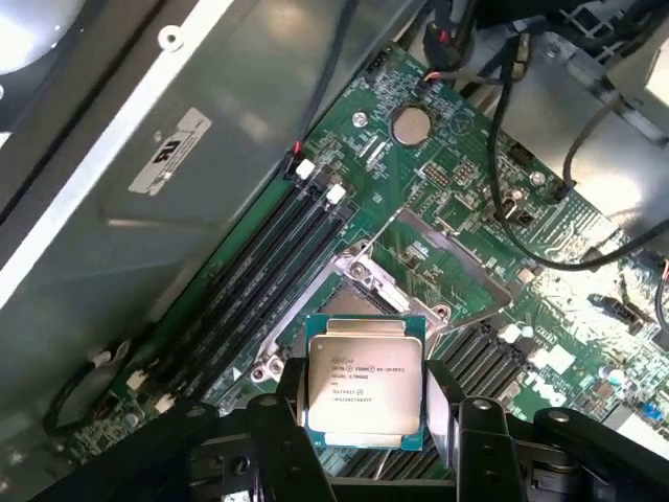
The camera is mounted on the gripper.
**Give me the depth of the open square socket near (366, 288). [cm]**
22.7cm

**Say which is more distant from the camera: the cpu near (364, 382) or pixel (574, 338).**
pixel (574, 338)

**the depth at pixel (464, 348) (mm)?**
227mm

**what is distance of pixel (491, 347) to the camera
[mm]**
225mm

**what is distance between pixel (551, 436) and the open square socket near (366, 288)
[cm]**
13.9cm

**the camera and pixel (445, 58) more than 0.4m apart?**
nope

